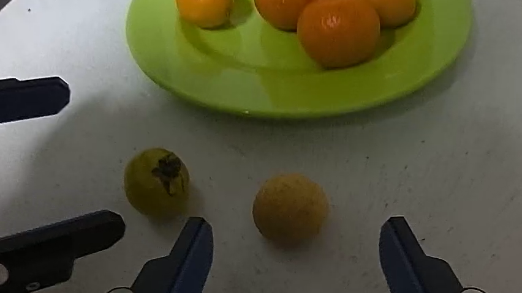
> Scanning the photo from right to left, which object comes up first: the small brownish-yellow fruit @ (291, 208) or the green tomato @ (157, 183)?
the small brownish-yellow fruit
> A sideways reach starts at the small brownish-yellow fruit @ (291, 208) and ends at the green tomato @ (157, 183). Which image direction is that, right or left?
left
